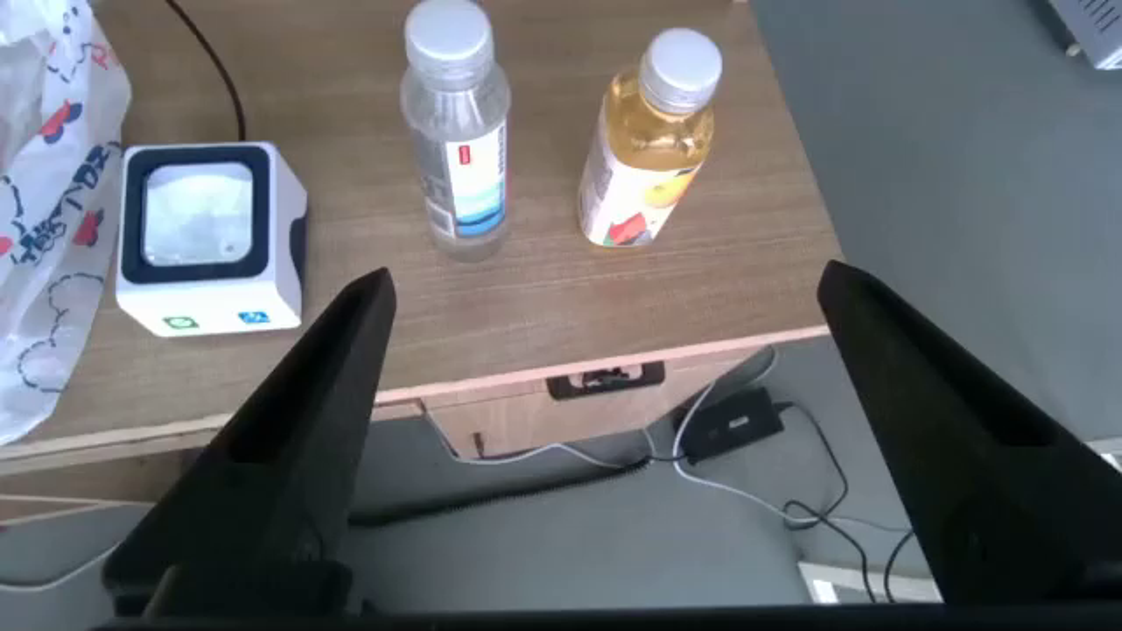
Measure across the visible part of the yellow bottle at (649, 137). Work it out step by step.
True span ≈ 6.6 cm
Edge pixels: (597, 124), (709, 154)
Span in pixels = √((709 − 597)² + (154 − 124)²) = 116 px
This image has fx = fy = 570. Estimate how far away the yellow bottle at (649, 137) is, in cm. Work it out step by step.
Depth = focal length × true span / span in pixels = 570 × 6.6 / 116 = 32.4 cm
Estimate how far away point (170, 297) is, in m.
0.350
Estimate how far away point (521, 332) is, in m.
0.419
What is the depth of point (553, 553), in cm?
104.3
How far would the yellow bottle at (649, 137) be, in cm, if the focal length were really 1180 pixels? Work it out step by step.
Depth = focal length × true span / span in pixels = 1180 × 6.6 / 116 = 67.1 cm
